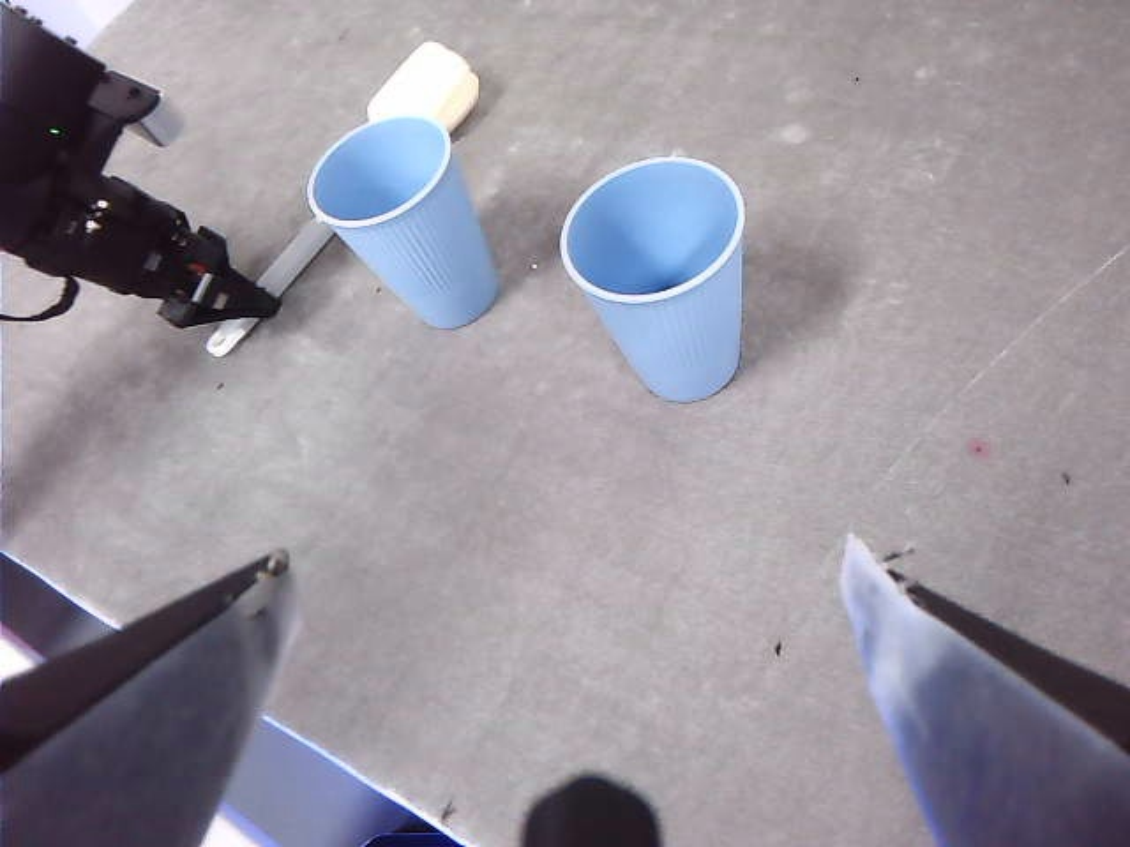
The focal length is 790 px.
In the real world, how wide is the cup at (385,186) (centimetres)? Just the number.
6.9
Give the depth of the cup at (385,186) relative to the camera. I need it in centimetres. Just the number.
46.4
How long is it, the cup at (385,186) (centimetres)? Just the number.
11.9
